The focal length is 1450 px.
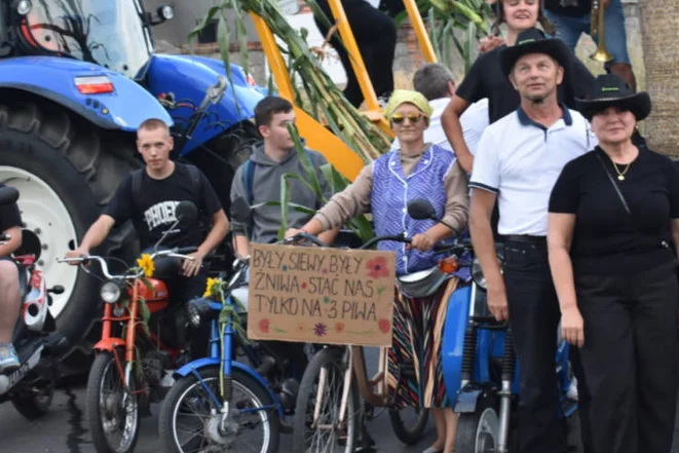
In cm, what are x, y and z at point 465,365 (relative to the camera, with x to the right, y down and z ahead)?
(50, 55, 577)

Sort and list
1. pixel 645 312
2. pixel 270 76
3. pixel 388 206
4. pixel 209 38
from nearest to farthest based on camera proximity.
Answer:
pixel 645 312
pixel 388 206
pixel 270 76
pixel 209 38

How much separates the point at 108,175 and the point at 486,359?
2833 millimetres

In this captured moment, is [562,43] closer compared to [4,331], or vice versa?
[562,43]

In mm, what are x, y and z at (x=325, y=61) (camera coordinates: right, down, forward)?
(-79, -913, 8011)

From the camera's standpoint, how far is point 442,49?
863 centimetres

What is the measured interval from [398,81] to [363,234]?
13.7 feet

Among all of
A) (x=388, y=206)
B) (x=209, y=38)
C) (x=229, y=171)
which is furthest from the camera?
(x=209, y=38)

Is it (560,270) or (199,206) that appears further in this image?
(199,206)

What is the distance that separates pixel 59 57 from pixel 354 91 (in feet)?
5.59

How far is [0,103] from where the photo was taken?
26.5 ft

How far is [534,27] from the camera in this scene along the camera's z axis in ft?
20.2

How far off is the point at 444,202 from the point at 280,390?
1.12m

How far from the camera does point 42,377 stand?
7219 mm

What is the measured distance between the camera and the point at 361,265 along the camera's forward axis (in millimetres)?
5835

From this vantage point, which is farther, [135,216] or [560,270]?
[135,216]

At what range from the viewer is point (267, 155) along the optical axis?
691 cm

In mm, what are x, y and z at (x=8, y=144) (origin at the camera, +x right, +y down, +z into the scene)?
(-1781, -443, 7890)

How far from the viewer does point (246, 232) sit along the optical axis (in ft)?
22.6

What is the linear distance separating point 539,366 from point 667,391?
1.70 feet

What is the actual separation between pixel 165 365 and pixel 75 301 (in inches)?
37.6

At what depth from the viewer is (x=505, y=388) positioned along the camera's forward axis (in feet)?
18.7

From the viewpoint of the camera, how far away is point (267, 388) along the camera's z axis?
6.22 metres
